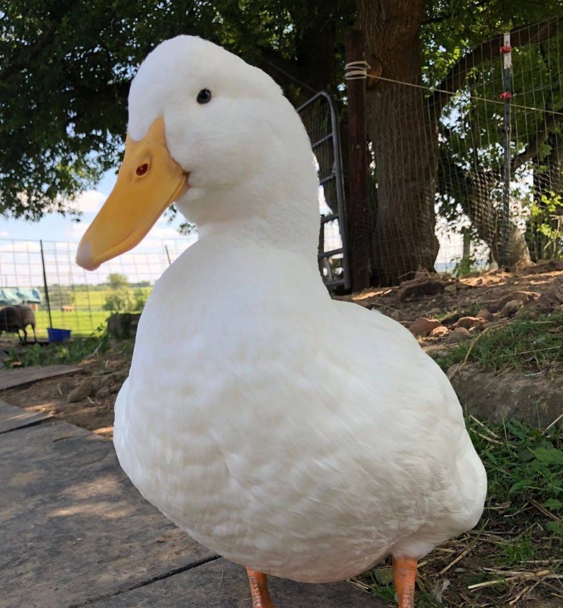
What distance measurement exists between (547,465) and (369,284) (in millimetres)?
3723

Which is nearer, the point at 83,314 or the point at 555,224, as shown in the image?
the point at 555,224

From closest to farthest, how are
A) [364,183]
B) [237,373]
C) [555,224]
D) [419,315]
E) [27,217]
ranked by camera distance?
1. [237,373]
2. [419,315]
3. [364,183]
4. [555,224]
5. [27,217]

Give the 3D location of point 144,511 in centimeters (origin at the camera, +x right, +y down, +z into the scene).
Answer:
(-54, 82, 227)

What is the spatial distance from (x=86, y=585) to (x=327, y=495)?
108 cm

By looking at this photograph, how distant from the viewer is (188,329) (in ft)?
3.67

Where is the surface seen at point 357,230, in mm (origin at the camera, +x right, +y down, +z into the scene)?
(687, -665, 5234)

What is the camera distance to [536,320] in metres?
2.78

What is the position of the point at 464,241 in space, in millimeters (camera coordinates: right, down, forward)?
(2162, -739, 6785)

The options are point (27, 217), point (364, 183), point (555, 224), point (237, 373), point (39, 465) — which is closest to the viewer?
point (237, 373)

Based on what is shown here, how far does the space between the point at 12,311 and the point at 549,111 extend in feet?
27.5

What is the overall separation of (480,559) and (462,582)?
119 mm

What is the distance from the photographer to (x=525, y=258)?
214 inches

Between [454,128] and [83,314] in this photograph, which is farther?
[83,314]

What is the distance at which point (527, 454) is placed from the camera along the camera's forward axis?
2.01 meters

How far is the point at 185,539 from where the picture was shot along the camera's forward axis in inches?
79.7

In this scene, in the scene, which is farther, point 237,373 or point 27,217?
point 27,217

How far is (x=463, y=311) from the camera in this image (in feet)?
11.8

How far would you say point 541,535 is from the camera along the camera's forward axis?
177 cm

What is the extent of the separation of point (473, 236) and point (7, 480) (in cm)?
521

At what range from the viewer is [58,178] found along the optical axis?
36.7 feet

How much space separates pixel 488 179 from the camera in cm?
616

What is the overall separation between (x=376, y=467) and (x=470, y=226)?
223 inches
